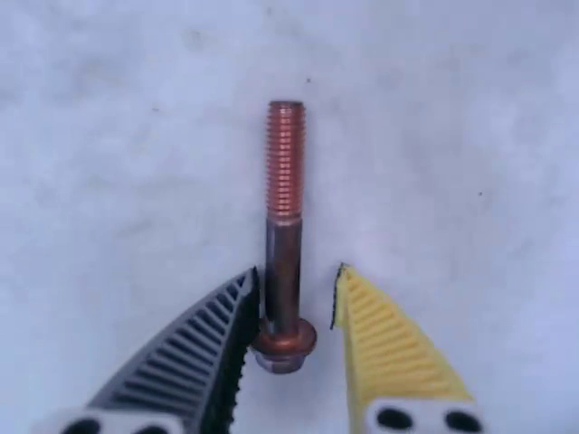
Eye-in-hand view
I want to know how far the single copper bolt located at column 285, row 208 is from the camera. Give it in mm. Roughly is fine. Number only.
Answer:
110
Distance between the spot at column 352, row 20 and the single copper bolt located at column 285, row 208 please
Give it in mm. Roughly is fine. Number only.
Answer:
50
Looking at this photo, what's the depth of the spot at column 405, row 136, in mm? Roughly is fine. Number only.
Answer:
114
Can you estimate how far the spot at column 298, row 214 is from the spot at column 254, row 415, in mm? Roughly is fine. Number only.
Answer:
80
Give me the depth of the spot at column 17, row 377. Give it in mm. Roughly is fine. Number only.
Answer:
127
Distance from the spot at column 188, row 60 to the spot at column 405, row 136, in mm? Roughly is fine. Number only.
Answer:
61
